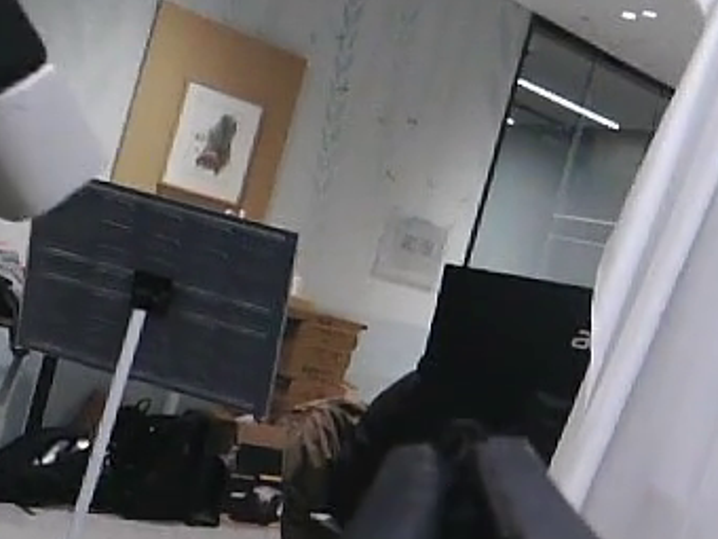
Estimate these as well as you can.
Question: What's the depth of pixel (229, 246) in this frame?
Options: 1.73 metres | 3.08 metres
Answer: 1.73 metres

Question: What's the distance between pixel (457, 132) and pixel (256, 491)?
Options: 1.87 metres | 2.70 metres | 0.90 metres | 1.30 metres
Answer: 2.70 metres

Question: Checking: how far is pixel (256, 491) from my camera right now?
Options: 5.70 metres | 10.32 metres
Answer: 5.70 metres

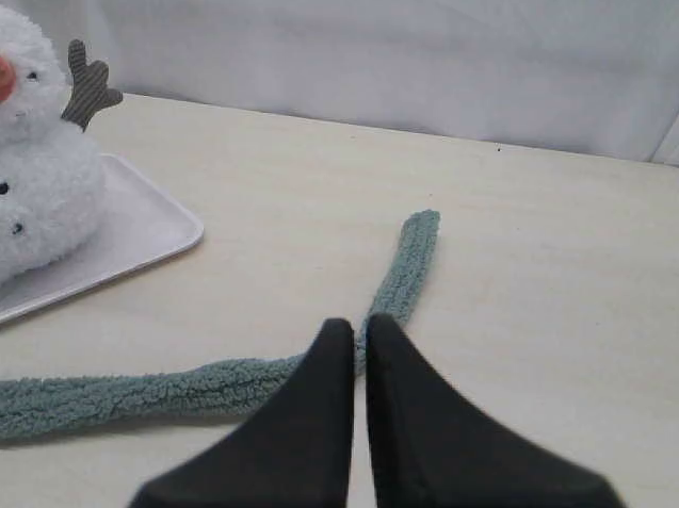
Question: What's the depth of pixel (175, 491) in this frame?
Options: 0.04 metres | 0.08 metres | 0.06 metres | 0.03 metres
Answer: 0.06 metres

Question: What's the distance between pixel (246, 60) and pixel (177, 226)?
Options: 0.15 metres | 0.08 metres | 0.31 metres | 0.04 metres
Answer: 0.31 metres

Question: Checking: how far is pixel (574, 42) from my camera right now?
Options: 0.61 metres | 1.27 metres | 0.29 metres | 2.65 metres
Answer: 0.61 metres

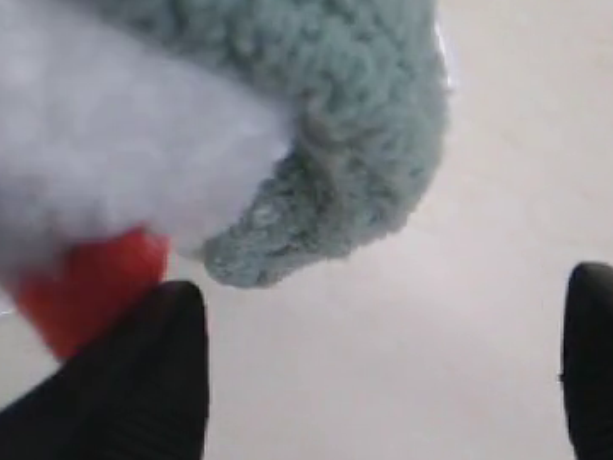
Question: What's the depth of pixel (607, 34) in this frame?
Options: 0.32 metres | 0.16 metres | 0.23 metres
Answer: 0.32 metres

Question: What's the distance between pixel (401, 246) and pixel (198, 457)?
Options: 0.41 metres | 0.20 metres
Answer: 0.20 metres

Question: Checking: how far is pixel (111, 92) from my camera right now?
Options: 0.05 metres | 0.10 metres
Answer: 0.10 metres

